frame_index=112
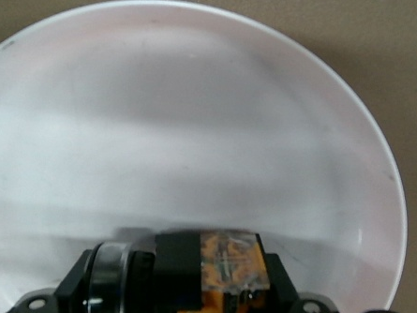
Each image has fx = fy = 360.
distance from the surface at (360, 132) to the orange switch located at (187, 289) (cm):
8.2
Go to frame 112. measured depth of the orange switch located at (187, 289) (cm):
12.6
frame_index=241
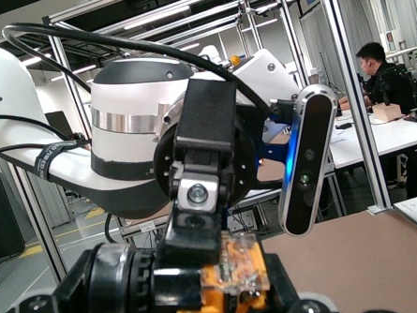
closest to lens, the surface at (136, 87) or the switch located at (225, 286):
switch located at (225, 286)
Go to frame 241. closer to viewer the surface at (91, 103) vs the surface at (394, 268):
surface at (91, 103)
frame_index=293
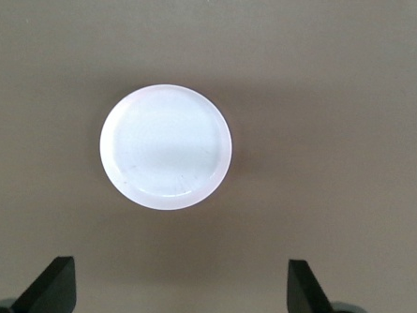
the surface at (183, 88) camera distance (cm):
48.9
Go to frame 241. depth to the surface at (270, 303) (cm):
13.0
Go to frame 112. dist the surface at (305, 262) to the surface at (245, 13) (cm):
10.6
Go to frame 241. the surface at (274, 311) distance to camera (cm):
12.6
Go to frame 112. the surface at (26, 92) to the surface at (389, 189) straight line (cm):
13.8
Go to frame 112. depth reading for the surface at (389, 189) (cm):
13.3
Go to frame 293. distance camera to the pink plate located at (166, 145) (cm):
52.6
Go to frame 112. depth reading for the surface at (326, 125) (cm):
13.3
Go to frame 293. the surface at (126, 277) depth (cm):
59.4
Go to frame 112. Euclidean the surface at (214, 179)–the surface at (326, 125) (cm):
4.8
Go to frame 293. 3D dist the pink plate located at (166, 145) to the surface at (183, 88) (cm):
8.9
